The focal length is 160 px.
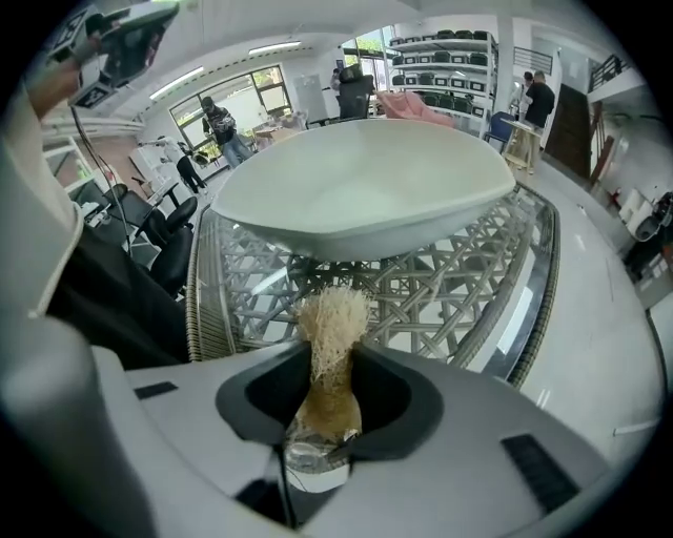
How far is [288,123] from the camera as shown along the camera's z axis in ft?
6.06

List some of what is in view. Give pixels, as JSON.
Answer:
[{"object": "brush", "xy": [332, 314]}]

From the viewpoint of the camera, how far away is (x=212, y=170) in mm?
3924

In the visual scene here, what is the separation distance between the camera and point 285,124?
1.84 meters

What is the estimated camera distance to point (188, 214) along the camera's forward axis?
1173 mm
